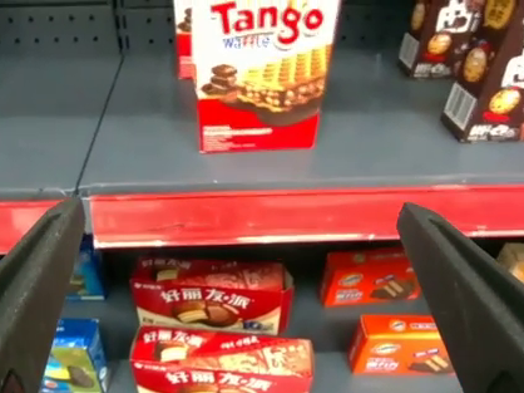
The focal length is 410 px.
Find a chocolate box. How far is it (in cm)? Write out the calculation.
Pixel: (237, 373)
Opposite edges: (131, 362), (311, 380)
Apparent span = √((311 - 131)² + (380 - 362)²) = 181 px
Physical span ≈ 22.7 cm
Depth = focal length · physical span / apparent span = 410 · 22.7 / 181 = 51.4 cm
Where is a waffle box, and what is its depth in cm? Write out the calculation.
Pixel: (262, 40)
Opposite edges: (196, 75), (327, 75)
Apparent span = 327 - 196 = 131 px
Physical span ≈ 10.4 cm
Depth = focal length · physical span / apparent span = 410 · 10.4 / 131 = 32.5 cm
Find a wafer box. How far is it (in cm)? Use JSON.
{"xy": [399, 348], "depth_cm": 56.4}
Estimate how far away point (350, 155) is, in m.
0.34
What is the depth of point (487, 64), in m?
0.31
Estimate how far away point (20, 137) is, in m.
0.37
